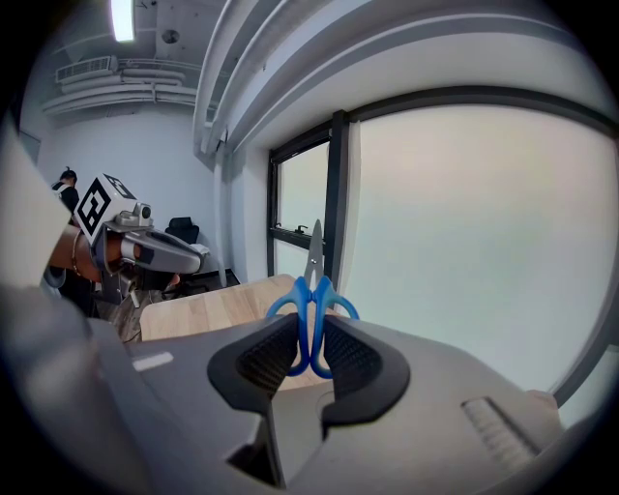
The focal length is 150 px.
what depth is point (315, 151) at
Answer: 99.8 cm from the camera.
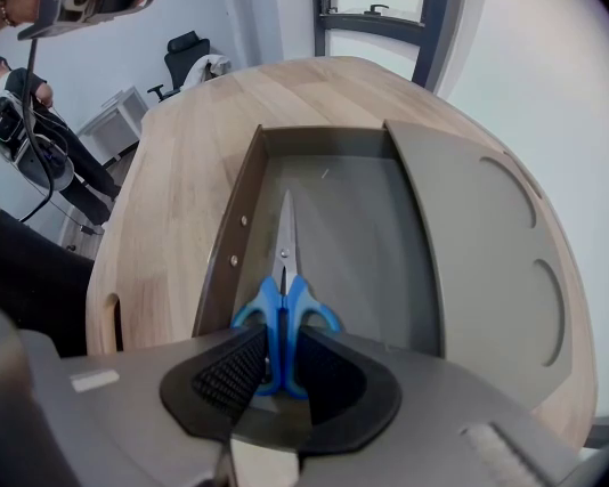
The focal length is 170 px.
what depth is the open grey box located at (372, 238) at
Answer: 13.4 cm from the camera.
